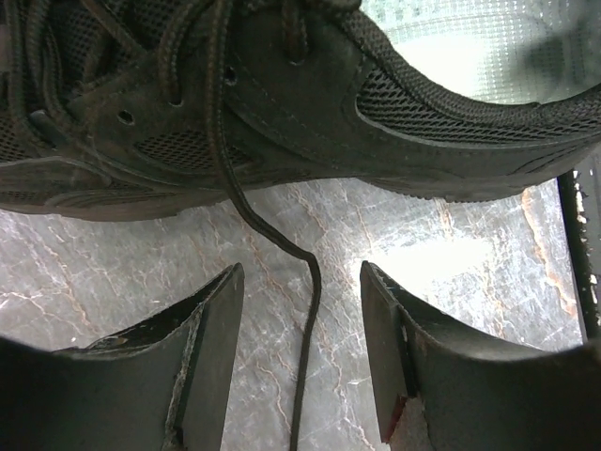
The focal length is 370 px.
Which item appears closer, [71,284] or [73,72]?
[73,72]

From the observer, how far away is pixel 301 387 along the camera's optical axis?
18.5 cm

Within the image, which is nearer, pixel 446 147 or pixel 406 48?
pixel 446 147

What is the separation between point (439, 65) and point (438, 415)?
11.2 cm

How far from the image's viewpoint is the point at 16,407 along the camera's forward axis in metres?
0.04

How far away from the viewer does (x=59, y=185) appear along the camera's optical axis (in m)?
0.11

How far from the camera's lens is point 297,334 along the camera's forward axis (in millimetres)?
183

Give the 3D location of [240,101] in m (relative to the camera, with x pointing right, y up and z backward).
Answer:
(-0.014, 0.027, -0.079)

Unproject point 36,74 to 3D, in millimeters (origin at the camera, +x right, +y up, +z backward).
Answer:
(-68, 38, -92)

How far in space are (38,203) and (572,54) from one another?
0.19m

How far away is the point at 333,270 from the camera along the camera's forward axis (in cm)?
18.2

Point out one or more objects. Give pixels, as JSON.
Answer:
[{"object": "loose lace", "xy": [313, 272]}]

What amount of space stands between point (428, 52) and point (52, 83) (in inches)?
4.53

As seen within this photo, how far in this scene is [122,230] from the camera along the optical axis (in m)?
0.18

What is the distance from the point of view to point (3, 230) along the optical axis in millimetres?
175

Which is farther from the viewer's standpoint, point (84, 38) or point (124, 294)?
point (124, 294)

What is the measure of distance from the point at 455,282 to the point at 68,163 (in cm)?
17.0

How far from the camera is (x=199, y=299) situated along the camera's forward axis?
105 mm
